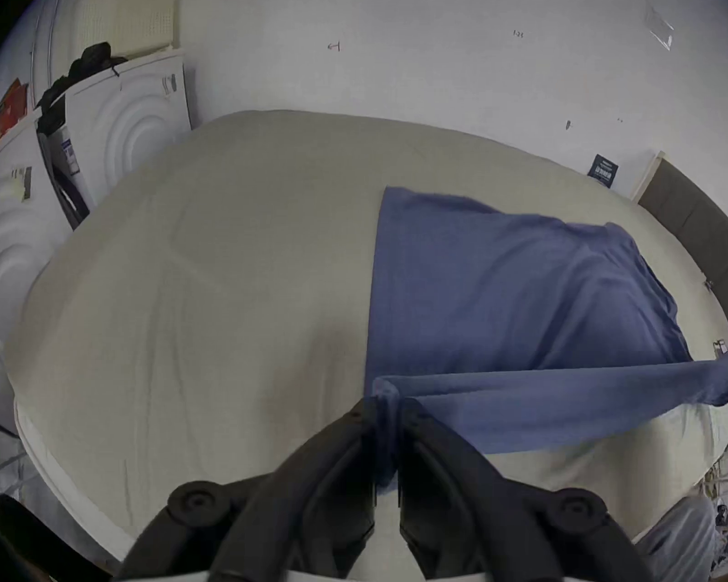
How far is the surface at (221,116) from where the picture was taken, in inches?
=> About 31.5 in.
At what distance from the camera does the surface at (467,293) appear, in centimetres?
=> About 27.6 cm.
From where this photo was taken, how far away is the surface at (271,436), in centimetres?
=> About 17.9 cm.
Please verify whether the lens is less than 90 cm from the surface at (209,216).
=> Yes.
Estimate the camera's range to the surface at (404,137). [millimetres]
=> About 644 mm.
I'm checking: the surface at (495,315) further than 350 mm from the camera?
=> No.
